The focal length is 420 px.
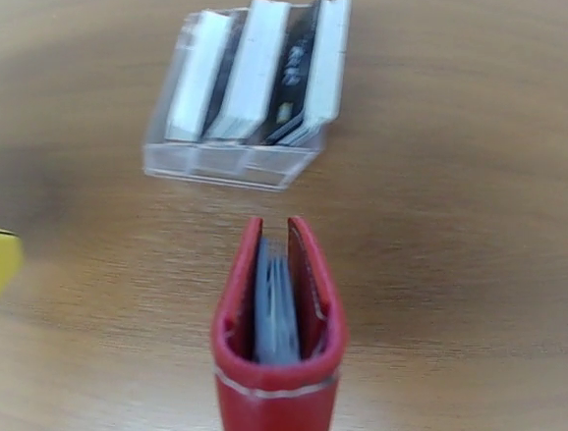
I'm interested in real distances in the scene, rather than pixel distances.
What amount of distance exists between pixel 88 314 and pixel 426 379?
224 mm

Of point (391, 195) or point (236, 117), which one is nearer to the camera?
point (236, 117)

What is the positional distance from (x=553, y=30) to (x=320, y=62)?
0.276m

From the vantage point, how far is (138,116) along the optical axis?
0.285 m

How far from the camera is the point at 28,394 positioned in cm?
23.7

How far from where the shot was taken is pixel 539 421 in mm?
216

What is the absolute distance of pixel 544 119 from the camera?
27.1cm

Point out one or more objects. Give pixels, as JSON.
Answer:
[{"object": "clear plastic stand", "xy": [242, 161]}, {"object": "red wallet", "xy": [277, 377]}]

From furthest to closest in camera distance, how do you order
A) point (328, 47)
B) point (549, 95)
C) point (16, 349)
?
point (549, 95)
point (16, 349)
point (328, 47)

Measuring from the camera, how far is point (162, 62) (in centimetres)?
29.6

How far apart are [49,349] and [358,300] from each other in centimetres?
21.5

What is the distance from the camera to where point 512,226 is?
25.2 cm

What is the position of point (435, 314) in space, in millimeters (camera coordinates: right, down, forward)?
(94, 61, 241)

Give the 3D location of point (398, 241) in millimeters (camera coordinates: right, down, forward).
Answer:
(72, 16, 253)

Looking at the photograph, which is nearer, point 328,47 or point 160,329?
point 328,47

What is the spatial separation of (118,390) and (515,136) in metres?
0.331

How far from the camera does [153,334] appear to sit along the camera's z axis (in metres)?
0.246

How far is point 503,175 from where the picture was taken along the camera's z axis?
261 mm
